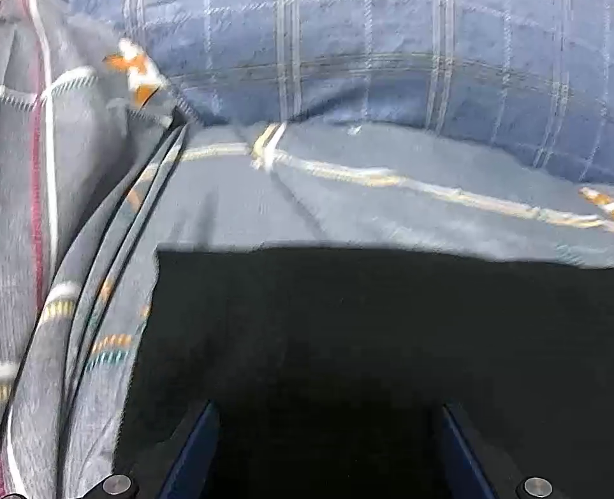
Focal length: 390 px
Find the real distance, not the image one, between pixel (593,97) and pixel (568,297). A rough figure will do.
0.37 metres.

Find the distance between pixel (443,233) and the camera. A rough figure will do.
0.24 metres.

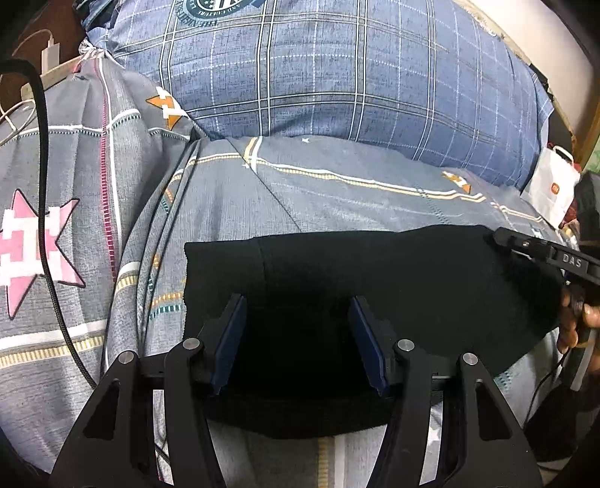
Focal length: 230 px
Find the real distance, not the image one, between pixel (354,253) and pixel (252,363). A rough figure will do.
0.09 metres.

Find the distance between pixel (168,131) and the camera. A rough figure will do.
0.25 metres.

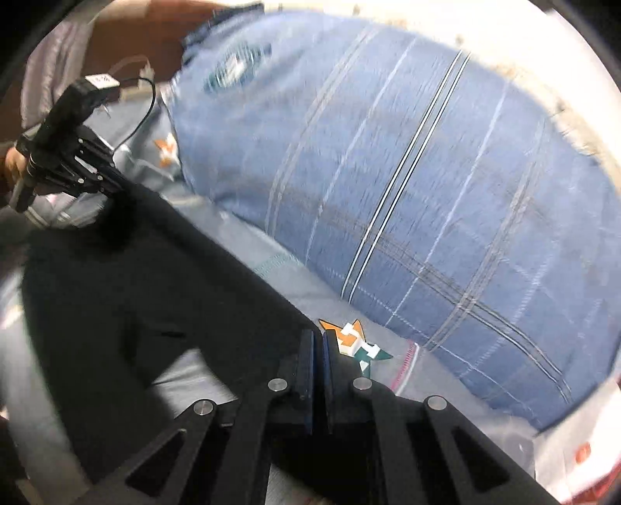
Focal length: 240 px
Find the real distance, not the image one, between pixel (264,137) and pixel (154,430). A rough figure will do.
0.42 metres.

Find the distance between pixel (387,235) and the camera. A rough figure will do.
0.30 metres.

